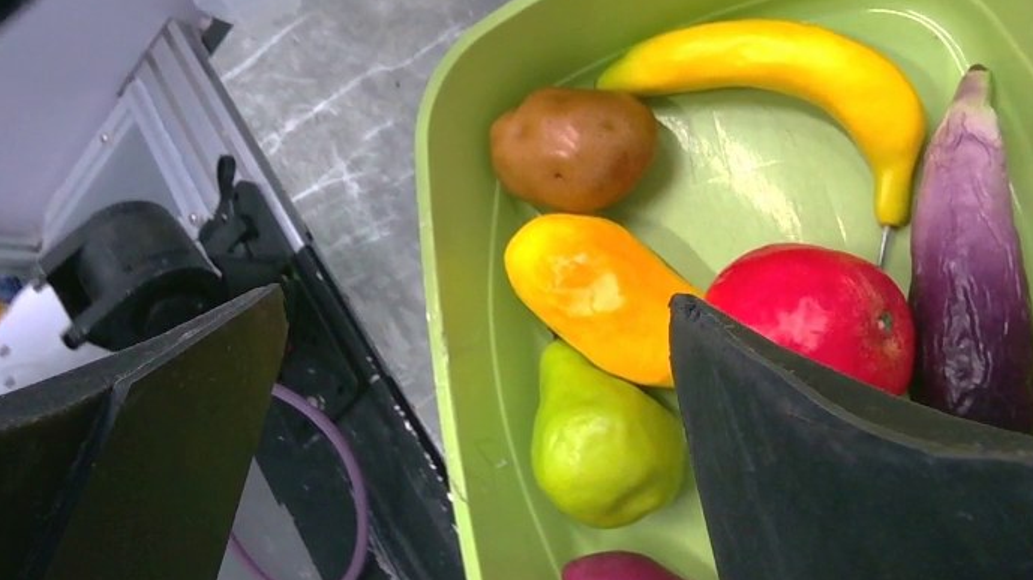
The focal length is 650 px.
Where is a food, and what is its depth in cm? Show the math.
Position in the image: (606, 447)
Opposite edges: (537, 411), (675, 496)
Apparent size = √((675 − 537)² + (496 − 411)²) = 162 px
True size ≈ 7.2 cm
Depth = focal length × true size ÷ apparent size = 650 × 7.2 ÷ 162 = 28.9 cm
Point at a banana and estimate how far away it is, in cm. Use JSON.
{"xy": [787, 57], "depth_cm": 29.4}
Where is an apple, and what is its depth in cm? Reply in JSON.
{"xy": [810, 294], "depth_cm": 24.3}
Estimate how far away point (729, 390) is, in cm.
10.9
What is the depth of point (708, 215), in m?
0.334
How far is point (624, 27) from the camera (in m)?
0.337
